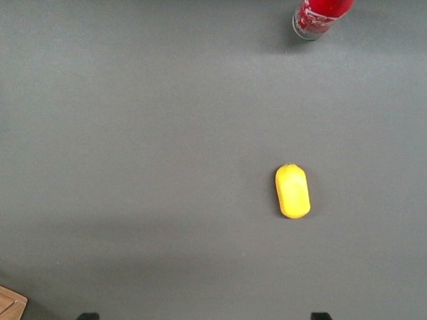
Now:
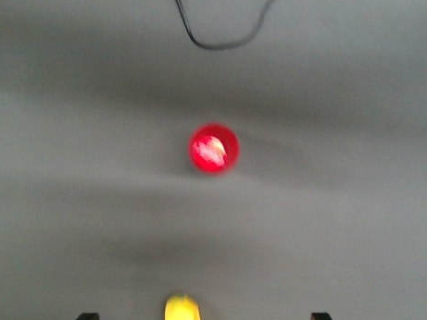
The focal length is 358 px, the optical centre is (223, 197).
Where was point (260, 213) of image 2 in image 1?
[353, 80]
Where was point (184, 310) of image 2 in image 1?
[296, 171]
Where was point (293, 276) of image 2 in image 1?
[386, 137]
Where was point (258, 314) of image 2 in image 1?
[357, 178]
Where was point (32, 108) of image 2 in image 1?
[141, 2]
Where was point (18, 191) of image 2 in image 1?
[134, 83]
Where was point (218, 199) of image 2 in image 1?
[314, 70]
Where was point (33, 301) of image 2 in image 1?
[153, 187]
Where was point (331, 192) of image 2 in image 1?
[417, 53]
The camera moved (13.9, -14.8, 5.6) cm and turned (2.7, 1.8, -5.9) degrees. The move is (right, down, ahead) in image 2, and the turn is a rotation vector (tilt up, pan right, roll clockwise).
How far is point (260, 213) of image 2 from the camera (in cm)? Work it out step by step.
Match in image 1: (353, 80)
Lens distortion: small
Corrected for the turn = (353, 80) rotated by (-2.7, -1.8, 5.9) degrees = (349, 113)
Disparity in y = 113 - 213 = -100 px
Pixels from centre = 113 - 197 = -84 px
Depth = (focal length * move down - pixels from centre * move ahead) / disparity = (358 * (-14.8) - (-84) * 5.6) / (-100) = (-5298.4 - (-470.4)) / (-100) = -4828 / (-100) = 48.3 cm
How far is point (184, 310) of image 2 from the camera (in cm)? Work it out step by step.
Match in image 1: (296, 171)
Lens distortion: small
Corrected for the turn = (296, 171) rotated by (-2.7, -1.8, 5.9) degrees = (286, 195)
Disparity in y = 195 - 310 = -115 px
Pixels from centre = 195 - 197 = -2 px
Depth = (focal length * move down - pixels from centre * move ahead) / disparity = (358 * (-14.8) - (-2) * 5.6) / (-115) = (-5298.4 - (-11.2)) / (-115) = -5287.2 / (-115) = 46.0 cm
